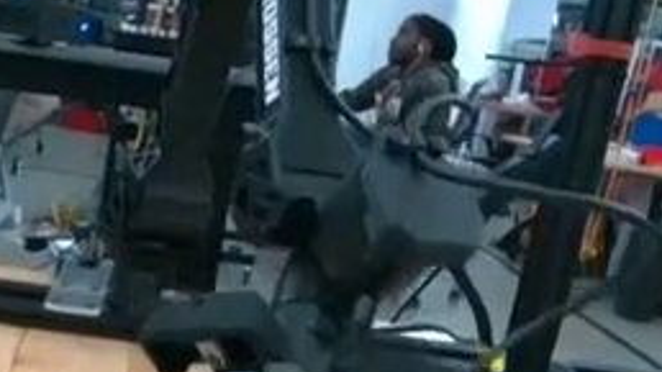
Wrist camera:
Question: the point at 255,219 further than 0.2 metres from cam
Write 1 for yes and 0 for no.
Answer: 1

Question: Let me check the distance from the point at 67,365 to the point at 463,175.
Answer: 0.380 metres

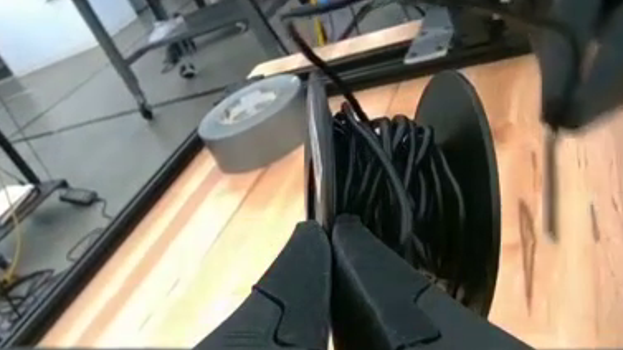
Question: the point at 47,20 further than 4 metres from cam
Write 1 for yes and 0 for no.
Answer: 1

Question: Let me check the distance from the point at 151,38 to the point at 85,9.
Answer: 0.461 metres

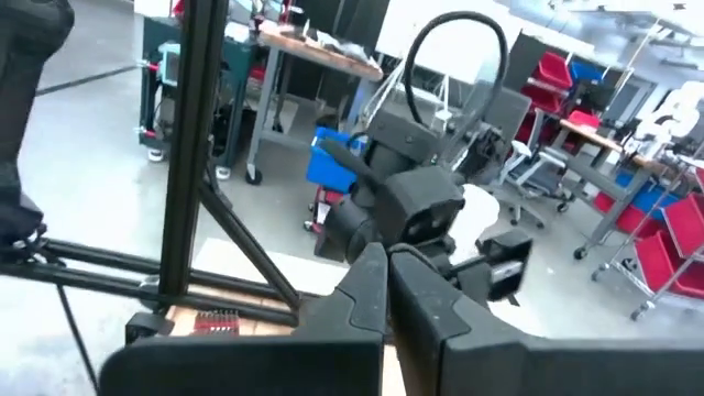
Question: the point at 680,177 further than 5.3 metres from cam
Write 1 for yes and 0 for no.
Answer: 0

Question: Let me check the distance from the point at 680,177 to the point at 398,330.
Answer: 3.451 metres

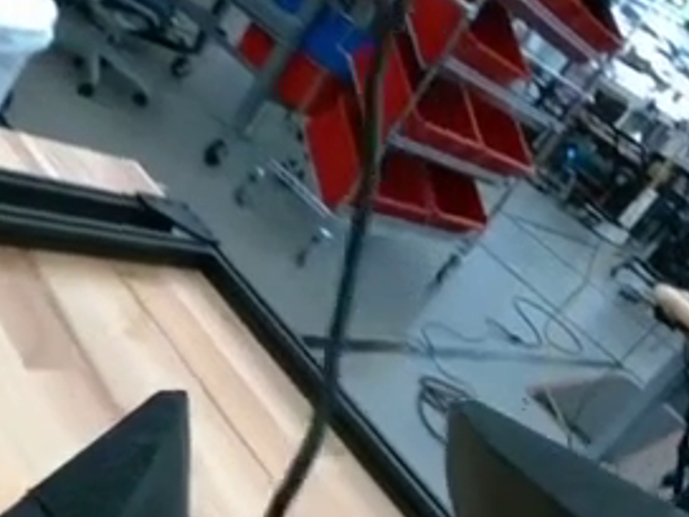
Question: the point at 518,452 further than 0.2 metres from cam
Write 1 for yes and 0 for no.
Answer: 0

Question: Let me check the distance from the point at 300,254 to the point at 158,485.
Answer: 3.181 metres

